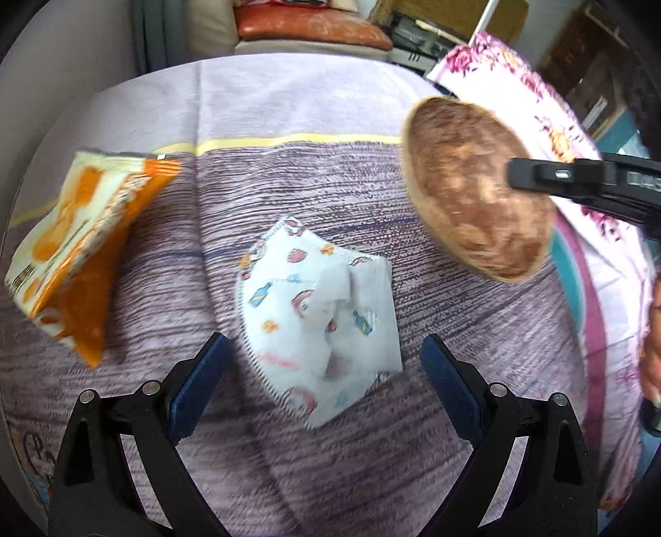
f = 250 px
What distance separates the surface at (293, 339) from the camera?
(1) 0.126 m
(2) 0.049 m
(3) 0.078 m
1
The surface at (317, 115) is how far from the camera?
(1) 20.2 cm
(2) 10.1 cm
1
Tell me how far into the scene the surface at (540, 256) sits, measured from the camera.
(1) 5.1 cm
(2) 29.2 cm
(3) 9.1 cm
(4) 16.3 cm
3
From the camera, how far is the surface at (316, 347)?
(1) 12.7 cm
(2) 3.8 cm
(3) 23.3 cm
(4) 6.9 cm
1
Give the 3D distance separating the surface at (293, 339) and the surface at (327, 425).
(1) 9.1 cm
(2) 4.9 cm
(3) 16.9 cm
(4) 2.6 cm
2
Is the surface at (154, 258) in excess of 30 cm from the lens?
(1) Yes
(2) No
2
